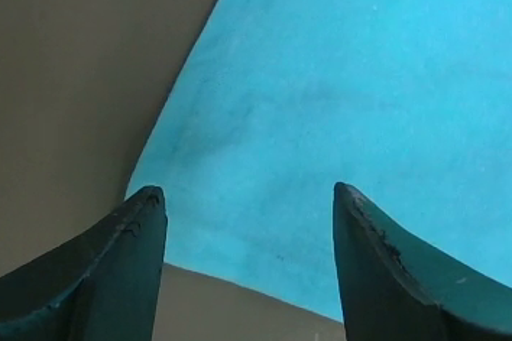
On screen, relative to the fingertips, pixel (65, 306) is lower.
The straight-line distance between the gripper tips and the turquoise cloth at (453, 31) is 15.3 cm.
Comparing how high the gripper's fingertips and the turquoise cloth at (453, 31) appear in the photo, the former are lower.
